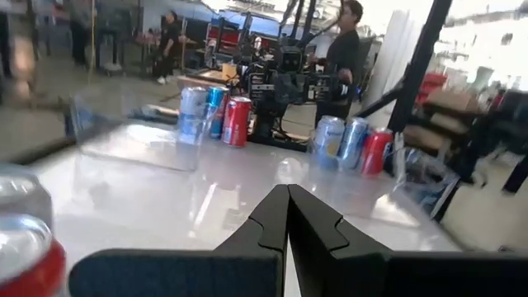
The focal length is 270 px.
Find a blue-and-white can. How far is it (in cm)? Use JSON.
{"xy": [356, 130], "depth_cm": 65.1}
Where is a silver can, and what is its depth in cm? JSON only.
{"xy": [25, 196], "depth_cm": 18.7}
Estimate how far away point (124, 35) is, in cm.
402.7
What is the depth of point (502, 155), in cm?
73.8
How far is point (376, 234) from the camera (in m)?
0.44
